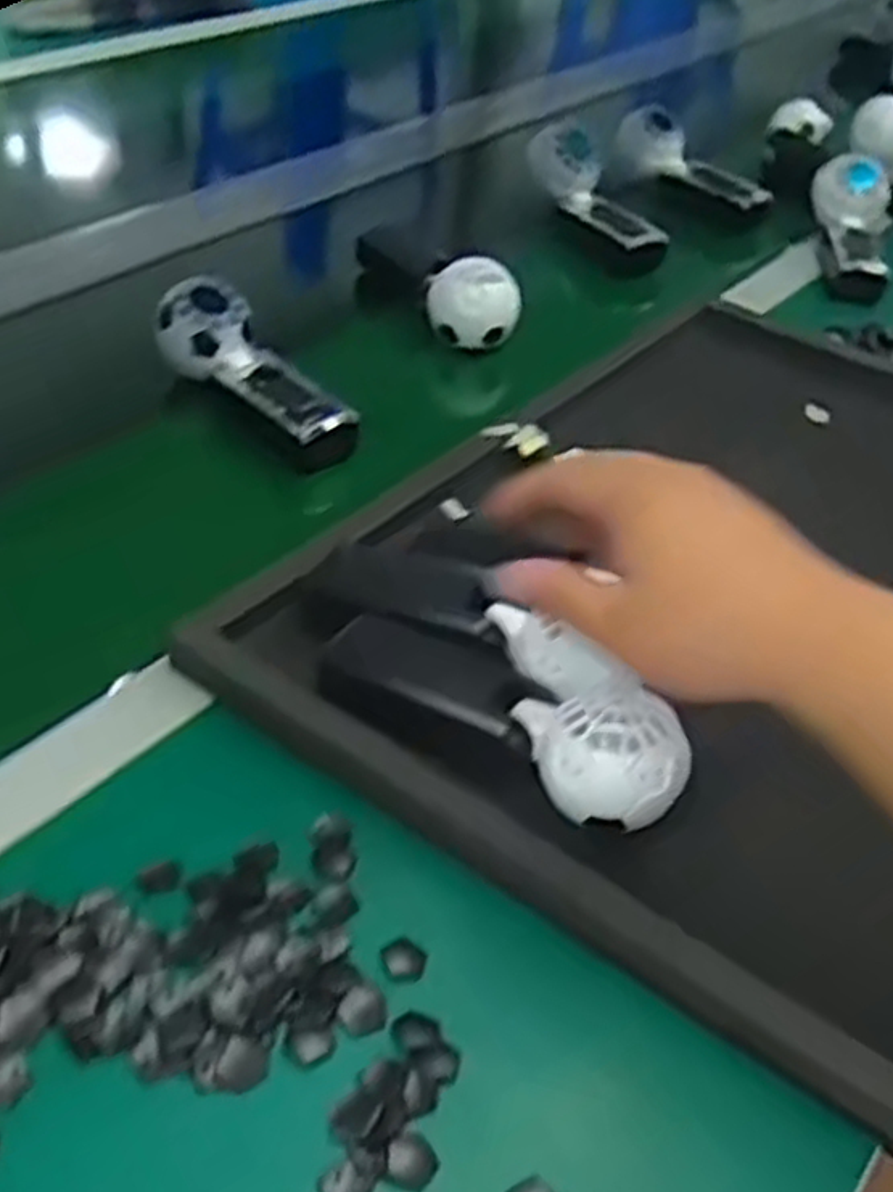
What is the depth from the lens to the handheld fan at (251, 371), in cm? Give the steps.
Edges: (166, 291), (337, 462)
Physical span across the view: about 15.6 cm
Apparent span = sqrt((337 - 166)^2 + (462 - 291)^2) = 242 px
Focal length: about 1130 px
Distance = focal length * physical span / apparent span = 1130 * 15.6 / 242 = 72.8 cm
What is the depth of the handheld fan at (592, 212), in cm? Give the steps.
Edges: (541, 129), (650, 270)
Physical span across the view: about 15.5 cm
Apparent span = sqrt((650 - 541)^2 + (270 - 129)^2) = 178 px
Distance = focal length * physical span / apparent span = 1130 * 15.5 / 178 = 98.4 cm
